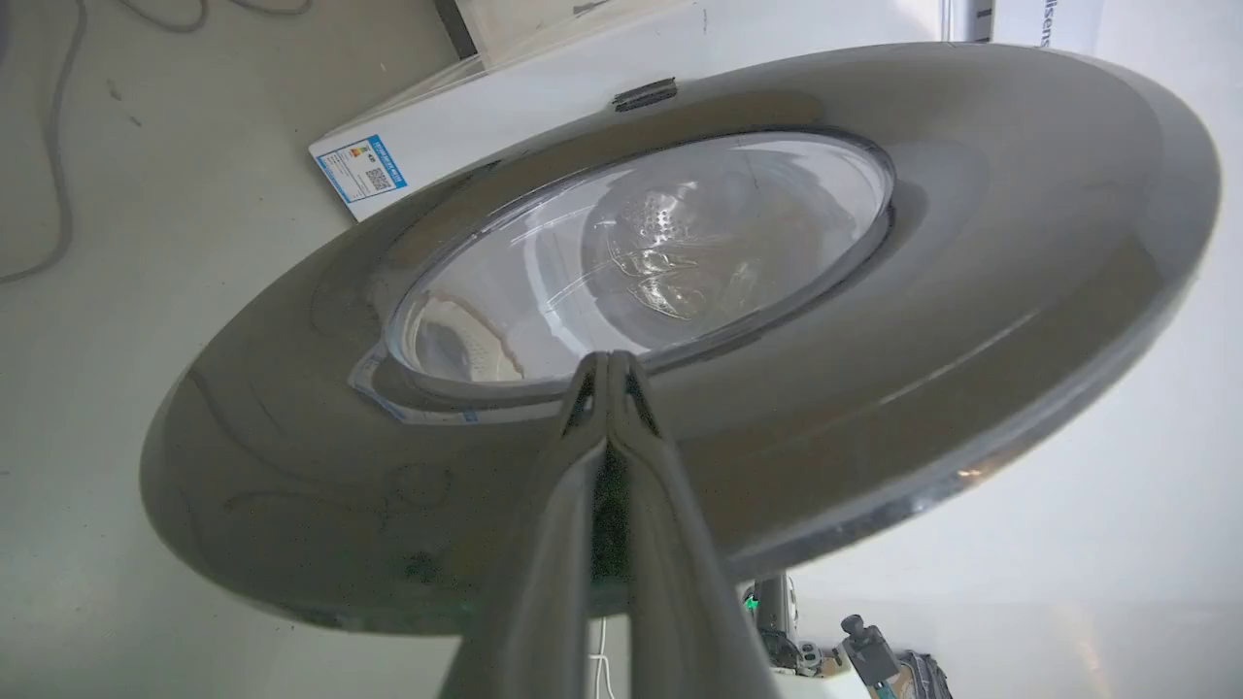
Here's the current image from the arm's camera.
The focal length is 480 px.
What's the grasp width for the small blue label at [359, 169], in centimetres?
6.8 centimetres
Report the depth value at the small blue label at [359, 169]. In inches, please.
24.4 inches
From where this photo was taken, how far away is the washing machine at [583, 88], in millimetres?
483 millimetres
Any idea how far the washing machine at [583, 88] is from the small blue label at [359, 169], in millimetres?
335 millimetres
